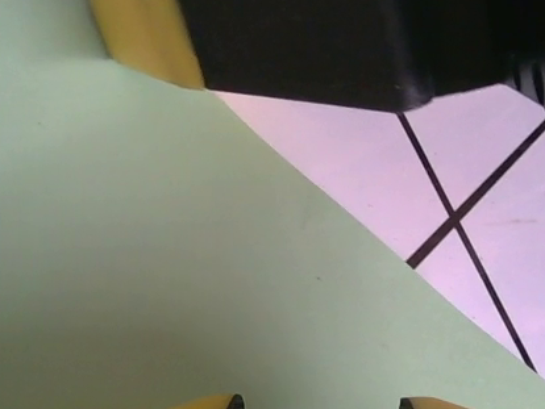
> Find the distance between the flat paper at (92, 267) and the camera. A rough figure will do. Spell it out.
One hundred three millimetres.
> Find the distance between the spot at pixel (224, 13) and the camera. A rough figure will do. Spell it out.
Eighty-one millimetres.
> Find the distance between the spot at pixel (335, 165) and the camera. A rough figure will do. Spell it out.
One hundred forty-six millimetres.
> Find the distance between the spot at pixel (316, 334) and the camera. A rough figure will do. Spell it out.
One hundred twenty-eight millimetres.
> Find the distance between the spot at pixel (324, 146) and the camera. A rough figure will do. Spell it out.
One hundred forty-five millimetres.
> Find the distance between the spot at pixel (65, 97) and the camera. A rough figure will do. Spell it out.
One hundred eight millimetres.
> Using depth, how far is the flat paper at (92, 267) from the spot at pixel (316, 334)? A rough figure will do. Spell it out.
Fifty-six millimetres.
